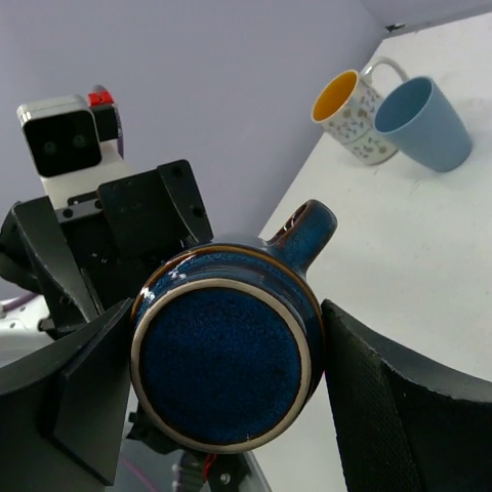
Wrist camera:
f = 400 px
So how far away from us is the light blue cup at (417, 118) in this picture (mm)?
431 millimeters
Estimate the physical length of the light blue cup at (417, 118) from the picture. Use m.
0.12 meters
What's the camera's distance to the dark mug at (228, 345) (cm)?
11 centimeters
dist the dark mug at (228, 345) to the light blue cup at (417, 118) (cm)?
42 centimeters
